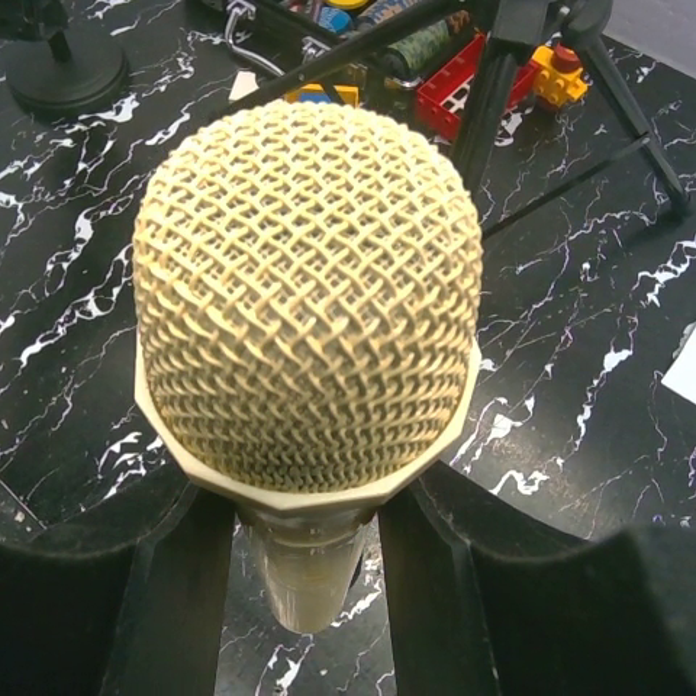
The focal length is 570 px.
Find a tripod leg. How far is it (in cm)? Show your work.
Location: (489, 94)
Endpoints: (463, 111), (498, 122)
Size in pixels = √((498 - 463)² + (122 - 111)²) = 37 px
Physical size ≈ 1.7 cm
Depth = focal length × physical size / size in pixels = 570 × 1.7 / 37 = 26.2 cm
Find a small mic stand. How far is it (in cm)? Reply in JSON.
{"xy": [518, 25], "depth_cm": 24.0}
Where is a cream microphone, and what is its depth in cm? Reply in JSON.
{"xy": [308, 235], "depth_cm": 6.3}
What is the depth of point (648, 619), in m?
0.033
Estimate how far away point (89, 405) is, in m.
0.406
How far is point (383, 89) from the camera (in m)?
0.523
